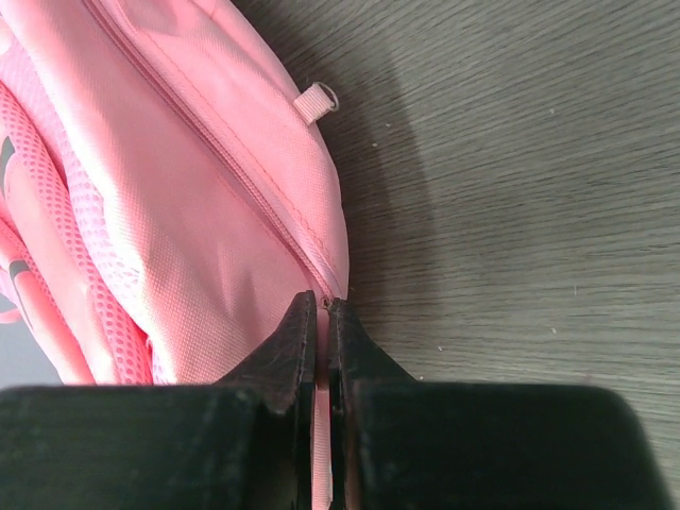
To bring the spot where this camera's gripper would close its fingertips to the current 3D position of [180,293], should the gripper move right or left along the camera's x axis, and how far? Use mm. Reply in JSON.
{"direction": "left", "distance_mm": 43}

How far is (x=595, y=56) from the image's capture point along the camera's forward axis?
148 mm

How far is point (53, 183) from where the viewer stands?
188mm

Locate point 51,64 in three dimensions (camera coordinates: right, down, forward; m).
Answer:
(-0.094, -0.062, 0.146)

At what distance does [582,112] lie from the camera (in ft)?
0.51

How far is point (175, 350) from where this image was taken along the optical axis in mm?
136

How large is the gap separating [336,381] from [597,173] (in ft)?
0.41

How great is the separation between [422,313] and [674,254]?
0.11m

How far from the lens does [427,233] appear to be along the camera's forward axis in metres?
0.21

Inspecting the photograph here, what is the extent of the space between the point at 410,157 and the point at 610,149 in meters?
0.08

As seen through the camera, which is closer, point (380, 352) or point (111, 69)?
point (380, 352)

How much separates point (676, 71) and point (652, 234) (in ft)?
0.16

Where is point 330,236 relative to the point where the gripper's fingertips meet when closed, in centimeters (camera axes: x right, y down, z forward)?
(0.2, -2.4, 1.0)

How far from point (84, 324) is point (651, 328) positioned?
0.20 metres

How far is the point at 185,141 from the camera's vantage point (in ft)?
0.52

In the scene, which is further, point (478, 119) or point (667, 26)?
point (478, 119)

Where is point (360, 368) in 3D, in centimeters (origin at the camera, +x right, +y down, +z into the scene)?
(0.4, 2.2, 8.8)

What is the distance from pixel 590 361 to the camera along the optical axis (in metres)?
0.18

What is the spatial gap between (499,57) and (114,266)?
0.494 ft

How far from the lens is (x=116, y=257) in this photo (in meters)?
0.14

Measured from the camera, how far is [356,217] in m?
0.23

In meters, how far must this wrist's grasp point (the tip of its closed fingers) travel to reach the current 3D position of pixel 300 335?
0.04

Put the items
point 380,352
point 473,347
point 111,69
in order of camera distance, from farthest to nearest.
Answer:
point 473,347
point 111,69
point 380,352

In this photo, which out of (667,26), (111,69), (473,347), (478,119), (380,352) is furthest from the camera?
(473,347)

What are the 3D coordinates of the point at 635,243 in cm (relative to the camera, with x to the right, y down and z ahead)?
(10.0, -0.4, 15.5)

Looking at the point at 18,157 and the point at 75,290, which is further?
the point at 18,157

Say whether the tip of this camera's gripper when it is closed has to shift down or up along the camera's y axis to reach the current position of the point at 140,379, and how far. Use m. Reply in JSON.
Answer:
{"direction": "down", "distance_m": 0.025}
